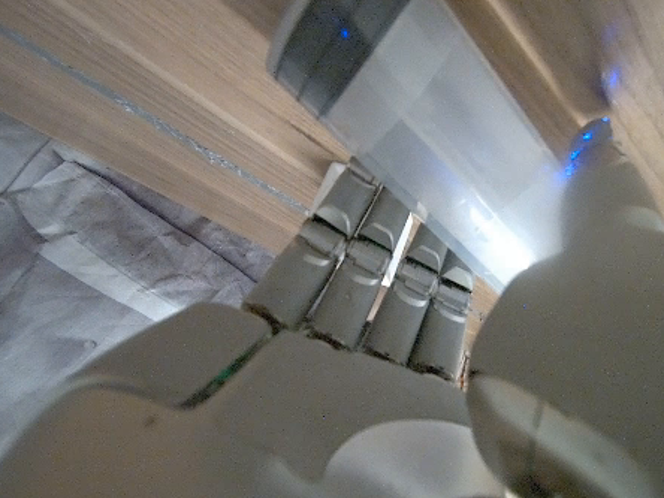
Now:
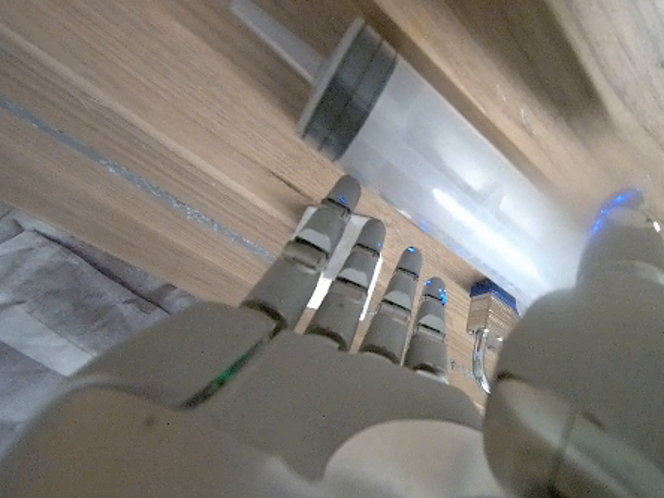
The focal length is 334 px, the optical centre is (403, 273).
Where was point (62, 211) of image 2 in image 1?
[93, 144]
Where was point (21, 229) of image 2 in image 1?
[61, 160]
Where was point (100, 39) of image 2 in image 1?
out of view
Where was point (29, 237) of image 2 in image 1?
[69, 168]
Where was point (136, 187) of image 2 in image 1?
[156, 128]
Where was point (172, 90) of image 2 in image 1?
[172, 27]
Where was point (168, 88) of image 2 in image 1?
[167, 25]
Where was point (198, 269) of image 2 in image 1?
[228, 208]
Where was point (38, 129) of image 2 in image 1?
[49, 63]
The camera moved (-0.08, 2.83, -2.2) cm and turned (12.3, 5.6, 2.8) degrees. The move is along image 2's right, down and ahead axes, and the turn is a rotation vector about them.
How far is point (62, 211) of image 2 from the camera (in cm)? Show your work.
Match in image 1: (93, 144)
Lens distortion: small, but non-square pixels can throw off triangulation
Depth by eye ≈ 37.8 cm
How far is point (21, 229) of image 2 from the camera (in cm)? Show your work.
Match in image 1: (61, 160)
Lens distortion: small, but non-square pixels can throw off triangulation
Depth by eye ≈ 41.4 cm
